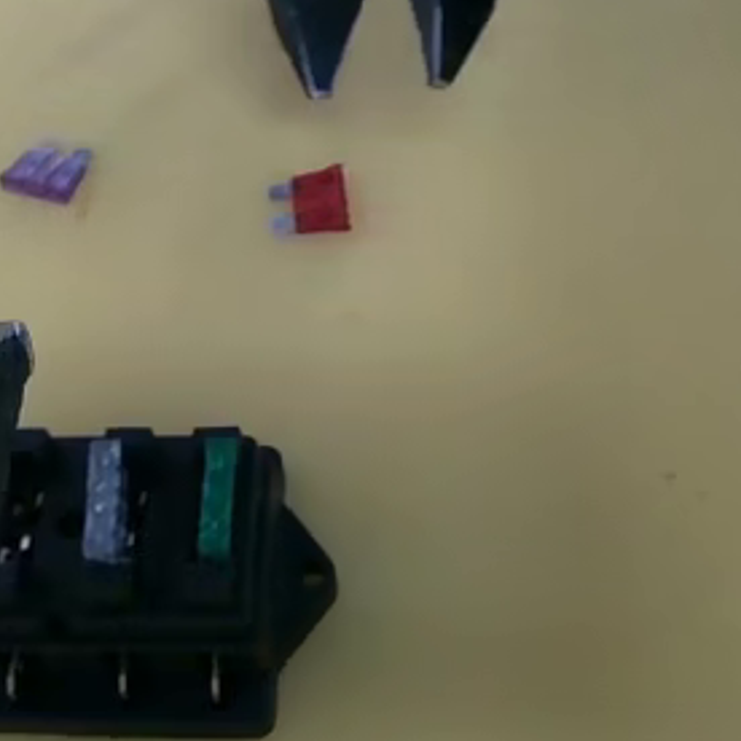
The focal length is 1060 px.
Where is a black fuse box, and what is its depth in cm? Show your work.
Pixel: (157, 591)
Edges: (143, 733), (150, 432)
Size in pixels = sqrt((150 - 143)^2 + (733 - 432)^2) = 301 px
True size ≈ 4.8 cm
Depth = focal length * true size / size in pixels = 1060 * 4.8 / 301 = 16.9 cm
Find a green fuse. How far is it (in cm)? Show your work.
Pixel: (221, 449)
Edges: (212, 559), (222, 439)
Size in pixels = sqrt((222 - 212)^2 + (559 - 439)^2) = 120 px
True size ≈ 2.0 cm
Depth = focal length * true size / size in pixels = 1060 * 2.0 / 120 = 17.7 cm
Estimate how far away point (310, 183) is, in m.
0.24
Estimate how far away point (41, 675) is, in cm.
17.2
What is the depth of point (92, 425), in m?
0.22
